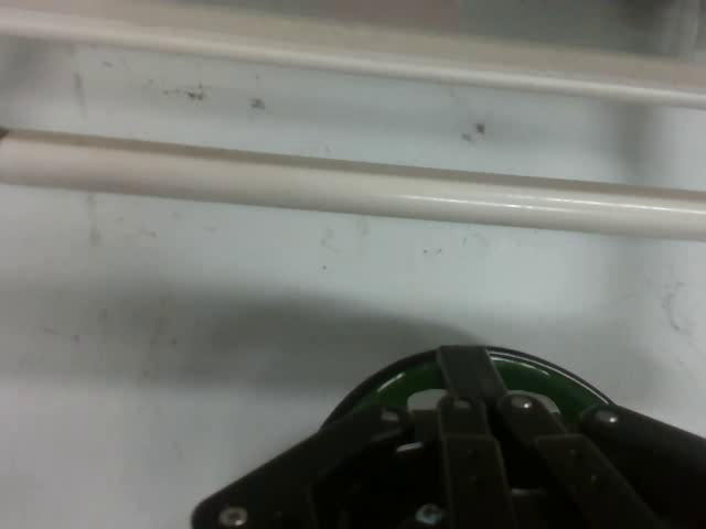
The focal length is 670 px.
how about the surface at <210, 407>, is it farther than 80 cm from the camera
no
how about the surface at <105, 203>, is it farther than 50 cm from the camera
no
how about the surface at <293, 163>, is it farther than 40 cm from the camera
no
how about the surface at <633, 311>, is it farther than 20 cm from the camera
yes
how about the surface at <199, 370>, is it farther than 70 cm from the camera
no
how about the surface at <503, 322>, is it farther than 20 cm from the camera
yes
